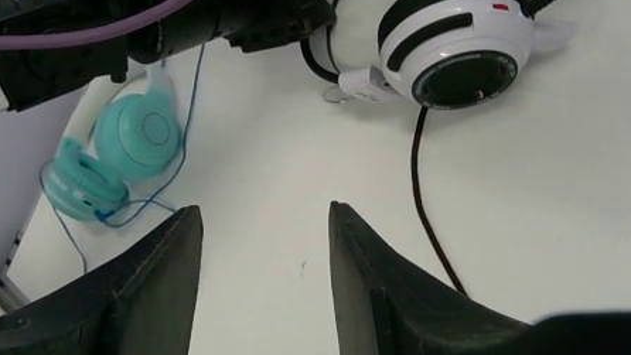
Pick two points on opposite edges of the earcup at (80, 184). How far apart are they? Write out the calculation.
Physical size ≈ 8.1 cm
Edge pixels: (51, 163), (115, 211)
Size in the image = √((115 − 51)² + (211 − 163)²) = 80 px
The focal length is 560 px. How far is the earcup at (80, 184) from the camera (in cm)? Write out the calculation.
Distance from the camera = focal length × physical size / size in the image = 560 × 8.1 / 80 = 56.7 cm
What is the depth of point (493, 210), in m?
0.362
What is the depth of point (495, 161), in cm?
37.1
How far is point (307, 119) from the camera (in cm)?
48.2
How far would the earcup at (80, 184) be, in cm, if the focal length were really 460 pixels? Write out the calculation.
Distance from the camera = focal length × physical size / size in the image = 460 × 8.1 / 80 = 46.6 cm
